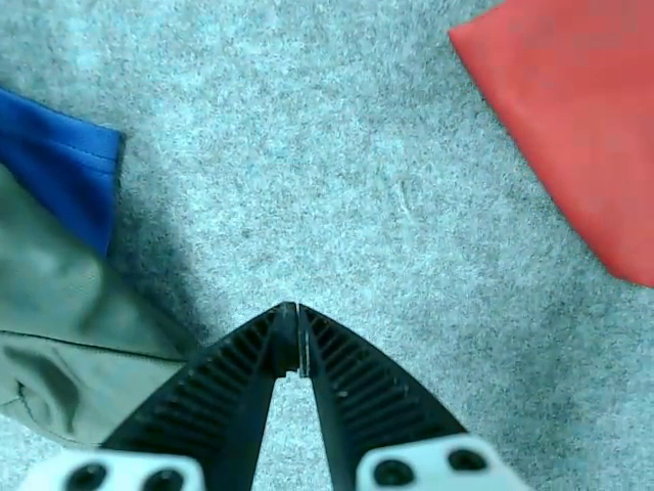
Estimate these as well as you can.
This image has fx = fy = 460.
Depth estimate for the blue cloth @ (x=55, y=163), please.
roughly 7.7 inches

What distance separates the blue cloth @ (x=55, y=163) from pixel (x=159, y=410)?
roughly 5.8 inches

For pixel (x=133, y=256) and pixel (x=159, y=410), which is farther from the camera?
pixel (x=133, y=256)

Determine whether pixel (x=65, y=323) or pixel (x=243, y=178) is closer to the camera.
pixel (x=65, y=323)

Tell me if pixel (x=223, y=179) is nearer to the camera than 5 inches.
no

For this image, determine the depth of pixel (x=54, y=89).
roughly 7.6 inches

